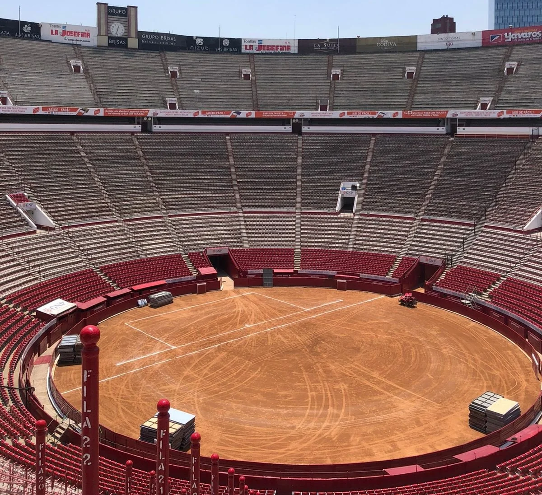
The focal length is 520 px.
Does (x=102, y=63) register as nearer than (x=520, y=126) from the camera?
No

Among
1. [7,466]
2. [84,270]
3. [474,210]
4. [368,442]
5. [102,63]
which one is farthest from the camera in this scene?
[102,63]

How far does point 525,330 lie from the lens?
33.9 meters

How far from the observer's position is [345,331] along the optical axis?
35781 millimetres

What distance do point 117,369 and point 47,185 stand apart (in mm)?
27327

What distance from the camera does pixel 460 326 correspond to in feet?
122

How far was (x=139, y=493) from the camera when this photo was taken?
16.6m

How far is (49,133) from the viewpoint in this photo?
57.7 meters

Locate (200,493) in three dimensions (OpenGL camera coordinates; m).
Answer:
(-2.31, -8.10, -17.22)

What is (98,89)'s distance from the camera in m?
65.8

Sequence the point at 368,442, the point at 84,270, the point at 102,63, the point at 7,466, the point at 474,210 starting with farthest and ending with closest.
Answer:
the point at 102,63, the point at 474,210, the point at 84,270, the point at 368,442, the point at 7,466

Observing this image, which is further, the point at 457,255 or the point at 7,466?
the point at 457,255

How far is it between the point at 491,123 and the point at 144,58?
153 feet

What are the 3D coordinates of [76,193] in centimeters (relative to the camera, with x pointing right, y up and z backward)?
(-1894, 525, -5088)

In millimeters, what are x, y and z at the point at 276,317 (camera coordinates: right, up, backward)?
(418, -5204, -38781)

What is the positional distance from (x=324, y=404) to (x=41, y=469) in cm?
1625

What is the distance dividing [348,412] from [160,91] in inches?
2157

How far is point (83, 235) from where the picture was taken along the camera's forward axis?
46656 millimetres

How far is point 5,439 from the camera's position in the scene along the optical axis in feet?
63.5

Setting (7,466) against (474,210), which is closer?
(7,466)

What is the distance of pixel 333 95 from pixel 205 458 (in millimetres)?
58563

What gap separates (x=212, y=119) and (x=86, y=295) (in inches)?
1352

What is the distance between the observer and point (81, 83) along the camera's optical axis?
65750 millimetres
